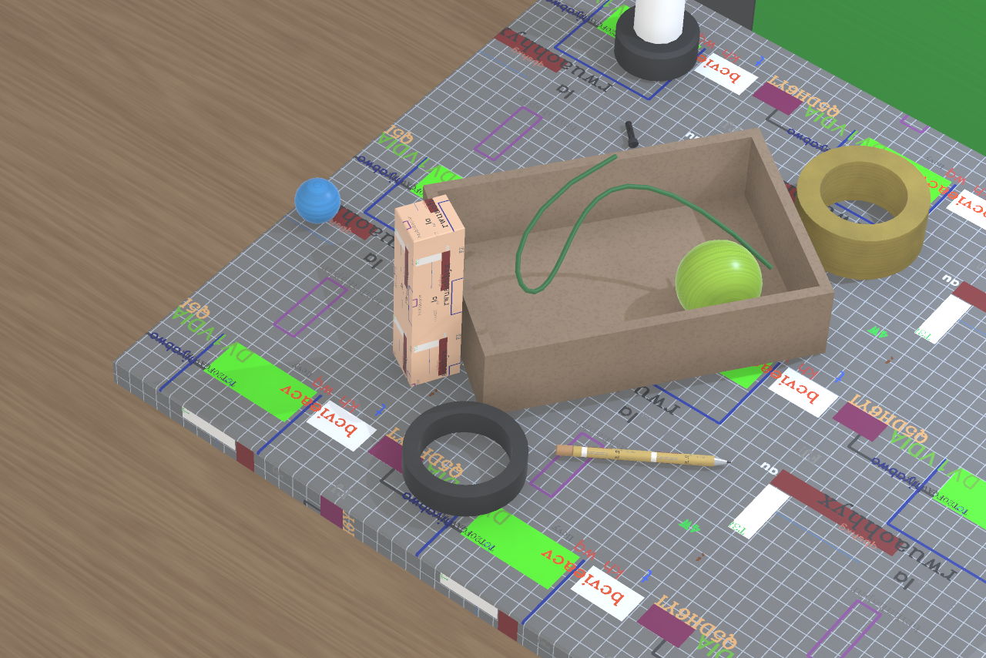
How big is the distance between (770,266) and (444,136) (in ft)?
1.134

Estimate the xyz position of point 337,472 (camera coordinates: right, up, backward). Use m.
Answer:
(-0.126, -0.117, -2.747)

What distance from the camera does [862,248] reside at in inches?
113.46

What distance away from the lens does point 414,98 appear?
430.8 centimetres

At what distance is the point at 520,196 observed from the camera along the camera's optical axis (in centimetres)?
289.4

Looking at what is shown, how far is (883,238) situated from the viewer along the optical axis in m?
2.878

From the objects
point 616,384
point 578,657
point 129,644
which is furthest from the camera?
point 129,644

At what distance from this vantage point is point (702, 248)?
9.286ft

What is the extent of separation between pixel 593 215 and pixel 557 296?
9.5 cm

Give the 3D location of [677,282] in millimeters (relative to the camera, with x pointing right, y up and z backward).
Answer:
(155, 39, -2839)

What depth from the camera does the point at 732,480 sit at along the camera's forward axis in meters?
2.755

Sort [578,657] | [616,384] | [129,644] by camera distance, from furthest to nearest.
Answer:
[129,644] → [616,384] → [578,657]

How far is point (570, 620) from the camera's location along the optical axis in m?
2.654

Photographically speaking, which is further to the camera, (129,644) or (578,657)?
(129,644)

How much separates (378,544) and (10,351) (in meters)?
1.371

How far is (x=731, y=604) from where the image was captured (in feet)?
8.758

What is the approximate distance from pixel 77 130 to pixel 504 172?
4.841 ft

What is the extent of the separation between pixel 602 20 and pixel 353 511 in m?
0.627

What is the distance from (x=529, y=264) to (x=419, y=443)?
9.38 inches

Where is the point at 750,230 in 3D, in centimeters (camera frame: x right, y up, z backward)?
(22.4, 8.5, -294.1)

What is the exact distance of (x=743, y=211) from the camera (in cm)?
295.7

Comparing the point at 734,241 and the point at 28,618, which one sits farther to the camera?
the point at 28,618

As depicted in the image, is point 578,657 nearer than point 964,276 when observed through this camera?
Yes
